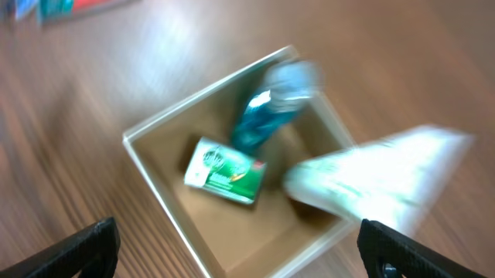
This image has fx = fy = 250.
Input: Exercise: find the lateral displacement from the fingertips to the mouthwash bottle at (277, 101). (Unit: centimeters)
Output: 2.5 centimeters to the right
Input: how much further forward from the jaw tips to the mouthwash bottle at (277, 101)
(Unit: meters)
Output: 0.121 meters
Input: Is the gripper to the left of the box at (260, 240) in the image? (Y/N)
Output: Y
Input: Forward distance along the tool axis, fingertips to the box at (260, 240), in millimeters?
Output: 173 millimeters
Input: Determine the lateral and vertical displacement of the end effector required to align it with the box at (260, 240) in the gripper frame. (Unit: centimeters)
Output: 1.9 centimeters to the right and 18.9 centimeters down
